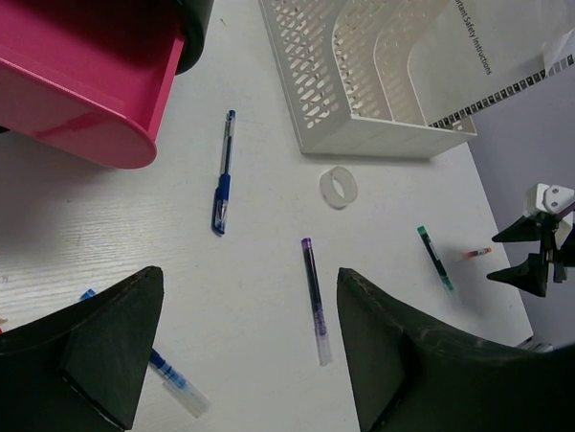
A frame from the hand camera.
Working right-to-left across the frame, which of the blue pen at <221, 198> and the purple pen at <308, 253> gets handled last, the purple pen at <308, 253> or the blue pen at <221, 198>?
the blue pen

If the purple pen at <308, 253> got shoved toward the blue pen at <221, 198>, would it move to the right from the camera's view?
no

